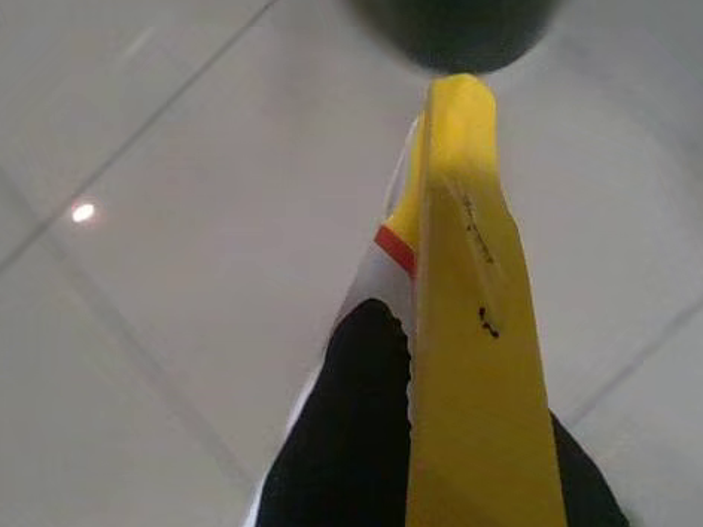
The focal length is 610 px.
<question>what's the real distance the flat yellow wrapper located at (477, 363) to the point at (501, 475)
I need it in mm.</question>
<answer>14 mm</answer>
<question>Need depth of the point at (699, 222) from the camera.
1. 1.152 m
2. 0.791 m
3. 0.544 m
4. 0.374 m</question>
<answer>3. 0.544 m</answer>
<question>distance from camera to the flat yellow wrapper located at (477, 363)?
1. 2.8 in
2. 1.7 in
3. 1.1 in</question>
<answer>1. 2.8 in</answer>
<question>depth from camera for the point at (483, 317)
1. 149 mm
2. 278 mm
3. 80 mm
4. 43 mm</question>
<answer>3. 80 mm</answer>
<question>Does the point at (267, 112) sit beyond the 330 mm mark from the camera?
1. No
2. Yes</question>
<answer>2. Yes</answer>
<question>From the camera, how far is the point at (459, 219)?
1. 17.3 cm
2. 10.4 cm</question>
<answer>2. 10.4 cm</answer>
